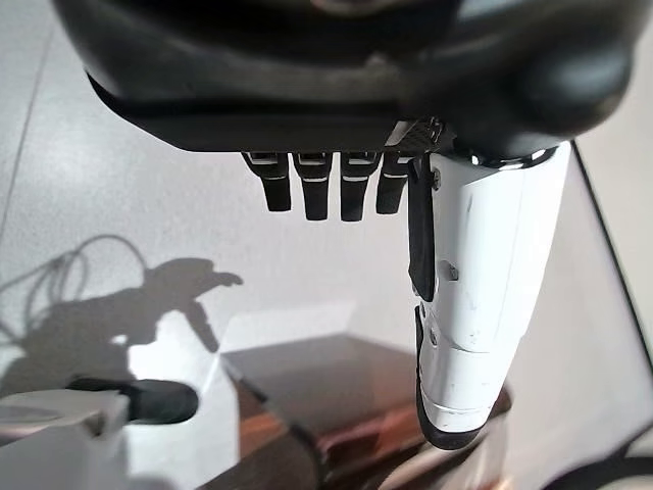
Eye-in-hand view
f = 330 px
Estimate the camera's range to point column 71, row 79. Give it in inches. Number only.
22
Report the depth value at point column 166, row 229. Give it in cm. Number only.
57
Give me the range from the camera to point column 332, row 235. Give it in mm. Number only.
735
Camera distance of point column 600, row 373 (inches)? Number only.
45
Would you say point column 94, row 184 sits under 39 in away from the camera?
yep
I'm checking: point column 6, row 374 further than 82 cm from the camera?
nope
